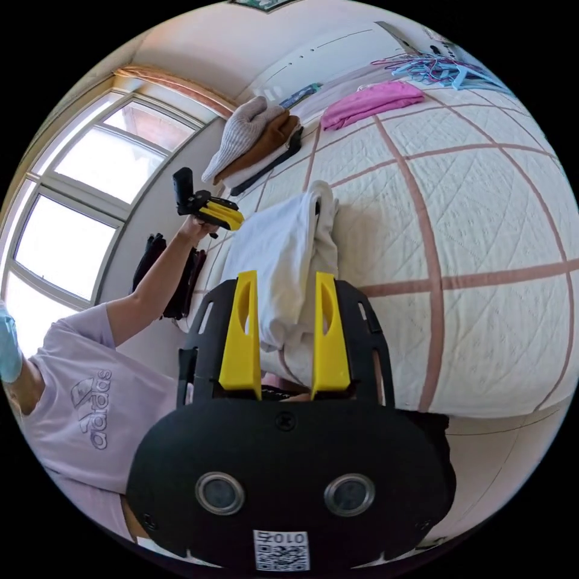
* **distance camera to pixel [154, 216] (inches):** 34.2
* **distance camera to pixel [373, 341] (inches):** 2.9
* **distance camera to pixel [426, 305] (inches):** 4.7
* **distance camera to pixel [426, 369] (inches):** 4.2
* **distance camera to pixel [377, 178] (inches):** 7.3
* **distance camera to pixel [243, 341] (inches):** 2.9
